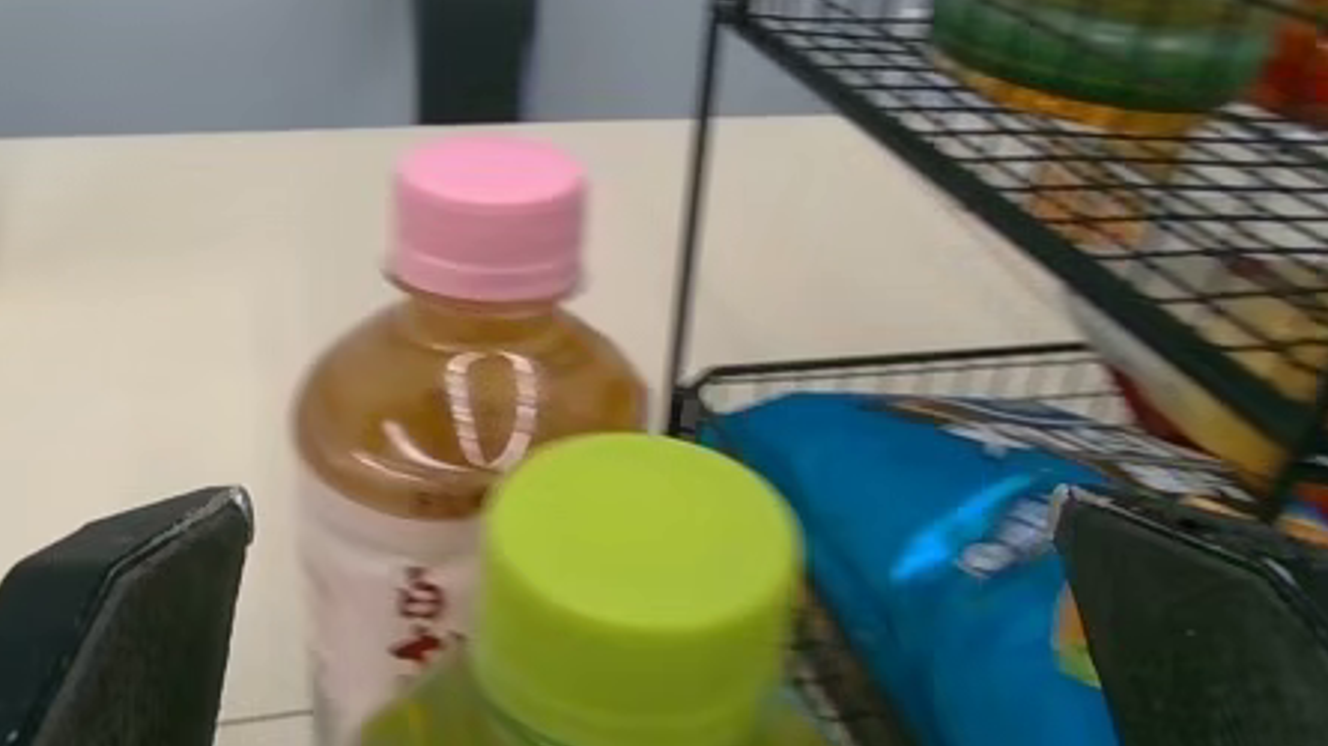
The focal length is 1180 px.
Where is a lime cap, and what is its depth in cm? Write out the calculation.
Position in the image: (643, 559)
Edge pixels: (483, 576), (788, 620)
Apparent span = sqrt((788 - 483)**2 + (620 - 576)**2) = 308 px
Physical span ~ 2.7 cm
Distance = focal length * physical span / apparent span = 1180 * 2.7 / 308 = 10.3 cm
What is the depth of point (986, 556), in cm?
22.5
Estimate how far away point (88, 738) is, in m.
0.068
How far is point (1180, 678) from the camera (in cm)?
8.2
